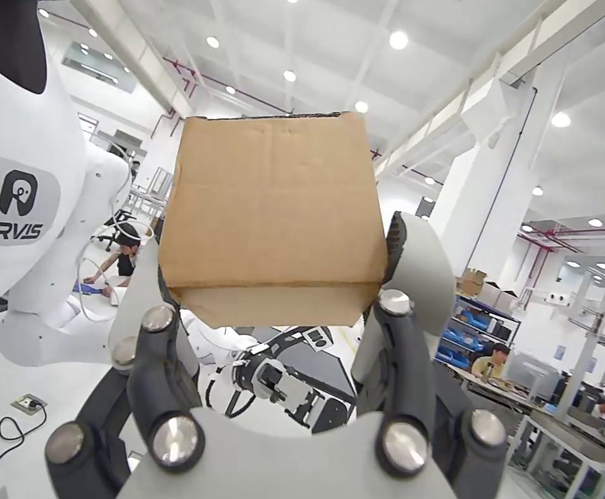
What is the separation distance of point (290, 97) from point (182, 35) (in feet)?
7.55

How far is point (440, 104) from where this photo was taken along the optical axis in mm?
5066

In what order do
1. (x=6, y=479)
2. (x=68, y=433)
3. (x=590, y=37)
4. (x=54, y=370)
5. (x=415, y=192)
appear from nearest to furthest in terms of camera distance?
1. (x=68, y=433)
2. (x=6, y=479)
3. (x=54, y=370)
4. (x=590, y=37)
5. (x=415, y=192)

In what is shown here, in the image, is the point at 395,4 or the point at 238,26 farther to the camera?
the point at 238,26

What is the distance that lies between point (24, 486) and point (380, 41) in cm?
550.0

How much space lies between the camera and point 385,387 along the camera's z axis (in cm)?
7.7

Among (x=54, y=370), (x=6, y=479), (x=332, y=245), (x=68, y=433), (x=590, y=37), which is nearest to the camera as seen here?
(x=68, y=433)

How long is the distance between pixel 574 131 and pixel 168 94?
710.1 cm

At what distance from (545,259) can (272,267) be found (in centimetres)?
763.4

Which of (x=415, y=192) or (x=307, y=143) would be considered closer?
(x=307, y=143)

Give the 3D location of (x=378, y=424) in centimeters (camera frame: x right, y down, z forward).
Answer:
(1.6, 3.7, 6.5)

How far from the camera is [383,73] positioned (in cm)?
485.8

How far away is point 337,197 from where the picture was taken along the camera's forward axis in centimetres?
10.9

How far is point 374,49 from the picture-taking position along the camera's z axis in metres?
4.38

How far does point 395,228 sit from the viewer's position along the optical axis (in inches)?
4.11

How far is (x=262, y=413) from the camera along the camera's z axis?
1.04 meters

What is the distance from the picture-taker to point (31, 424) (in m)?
1.37

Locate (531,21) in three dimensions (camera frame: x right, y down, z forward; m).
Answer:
(2.623, -2.600, 3.184)

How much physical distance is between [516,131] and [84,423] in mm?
5602

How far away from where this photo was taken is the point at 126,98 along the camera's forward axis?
5642 mm

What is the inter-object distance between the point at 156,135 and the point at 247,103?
2145 millimetres

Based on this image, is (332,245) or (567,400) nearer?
(332,245)

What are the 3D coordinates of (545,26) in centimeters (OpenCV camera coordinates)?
(270.6, -247.8, 309.4)
